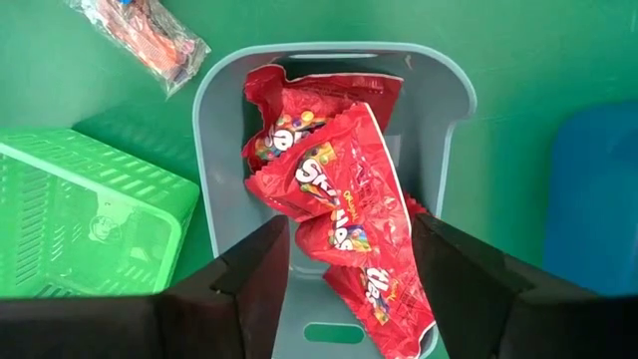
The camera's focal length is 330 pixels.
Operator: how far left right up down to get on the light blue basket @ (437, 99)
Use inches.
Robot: right by 1.6 inches; up by 1.5 inches
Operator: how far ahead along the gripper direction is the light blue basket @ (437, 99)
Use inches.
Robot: 1.7 inches
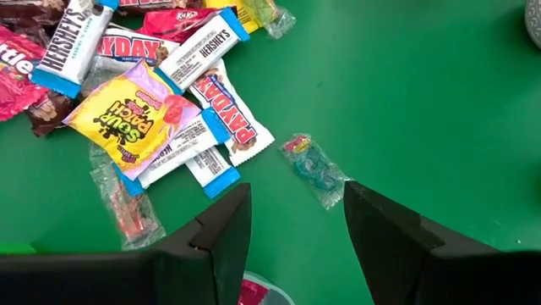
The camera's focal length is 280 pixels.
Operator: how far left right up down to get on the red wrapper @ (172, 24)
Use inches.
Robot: left by 3.9 inches; up by 3.0 inches
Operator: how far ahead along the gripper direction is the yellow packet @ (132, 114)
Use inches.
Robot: 4.8 inches
